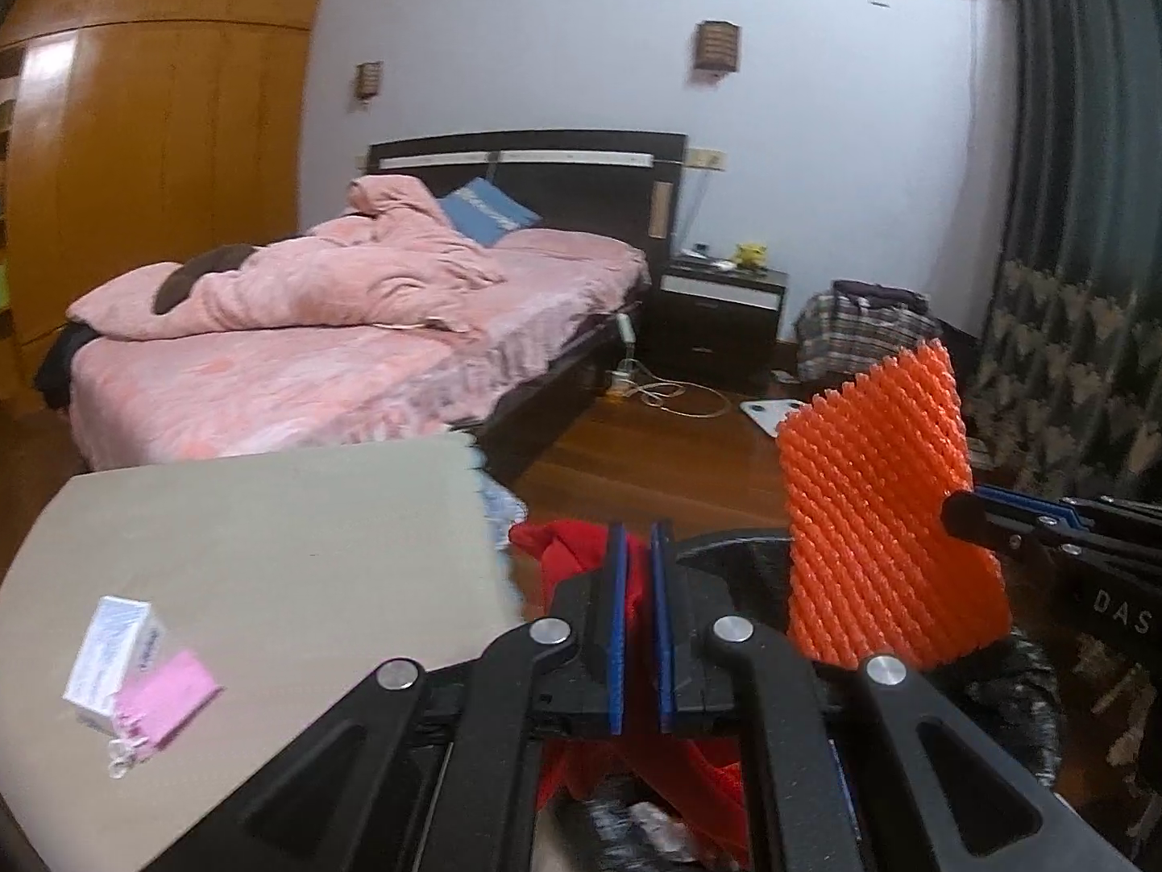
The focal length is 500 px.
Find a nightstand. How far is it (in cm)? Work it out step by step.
Position in the image: (711, 325)
Edges: (644, 308), (776, 336)
Apparent span = sqrt((776 - 644)^2 + (336 - 308)^2) = 135 px
Physical span: about 53.0 cm
Distance = focal length * physical span / apparent span = 500 * 53.0 / 135 = 196.3 cm
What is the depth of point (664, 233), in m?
2.095
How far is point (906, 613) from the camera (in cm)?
16.5
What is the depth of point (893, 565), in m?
0.176
